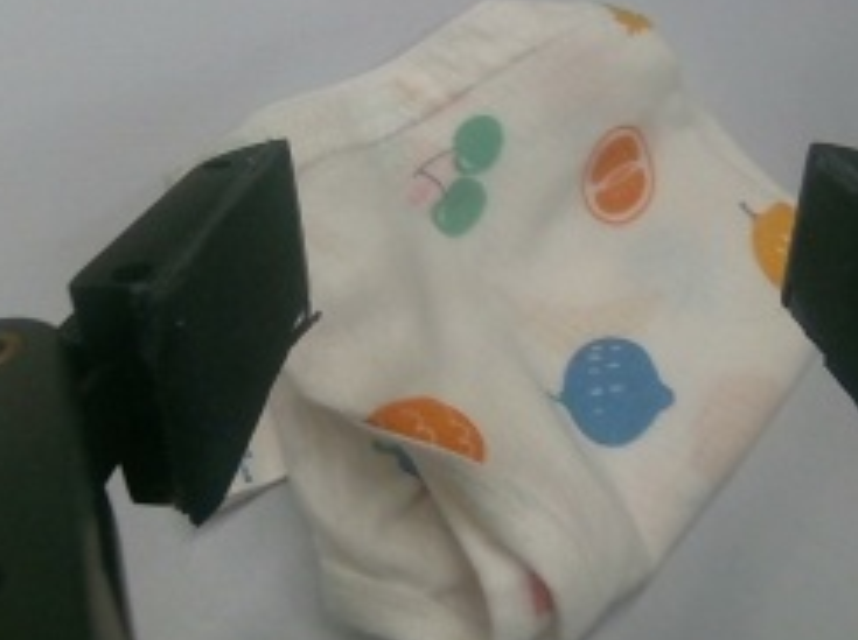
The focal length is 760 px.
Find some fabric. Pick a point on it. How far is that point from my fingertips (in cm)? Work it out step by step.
Where the fingertips would meet: at (527, 233), depth ≈ 10.8 cm
Fabric: at (541, 368), depth ≈ 18.7 cm
Forward = object depth - fingertip depth = 18.7 - 10.8 = 7.9 cm
Right of the fingertips ≈ 0.7 cm
Down from the fingertips ≈ 3.0 cm
Straight-line distance = √(forward² + right² + down²) = √(7.9² + 0.7² + 3.0²) = 8.5 cm
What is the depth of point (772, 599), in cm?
18.4
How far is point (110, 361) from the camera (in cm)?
7.6
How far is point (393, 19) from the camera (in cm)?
24.7
